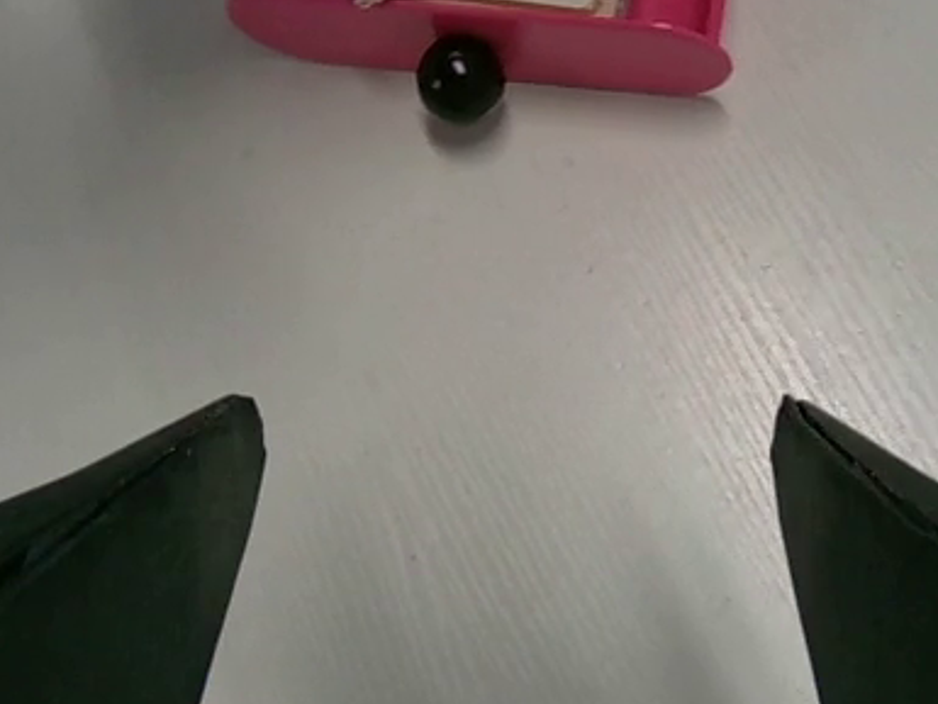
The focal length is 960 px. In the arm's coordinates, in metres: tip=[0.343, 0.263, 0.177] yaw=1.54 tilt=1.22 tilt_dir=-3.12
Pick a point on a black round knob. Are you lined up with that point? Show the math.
Black round knob: pixel (461, 76)
Spot straight below the gripper: (606, 530)
Offset right in the image ≈ -0.043 m
Offset up in the image ≈ 0.143 m
Image right, in the arm's axes = (cos(yaw), sin(yaw)) = (cos(1.54), sin(1.54)) = (0.031, 1.000)
Image up, in the arm's axes = (-sin(yaw), cos(yaw)) = (-1.000, 0.031)
Move = offset right × image right + offset up × image up = -0.043 × (0.031, 1.000) + 0.143 × (-1.000, 0.031) = (-0.144, -0.039) m
Goal = tip + move = (0.343, 0.263) + (-0.144, -0.039) = (0.199, 0.224) m
Length of the move = √((-0.144)² + (-0.039)²) = 0.149 m
Lined up (within 0.02 m)? 0.149 ≥ 0.02, so no
